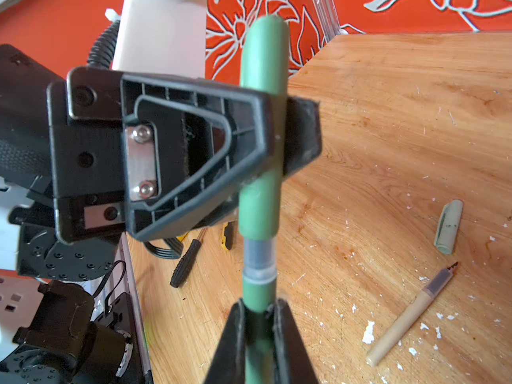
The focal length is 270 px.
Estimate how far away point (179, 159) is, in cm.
11.0
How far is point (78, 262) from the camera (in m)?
0.191
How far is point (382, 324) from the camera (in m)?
0.259
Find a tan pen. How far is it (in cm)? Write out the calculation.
Position in the image: (401, 324)
Endpoints: (368, 364), (454, 263)
Apparent size = √((454 − 368)² + (364 − 263)²) = 133 px
True size ≈ 12.2 cm
Depth = focal length × true size ÷ apparent size = 270 × 12.2 ÷ 133 = 24.8 cm
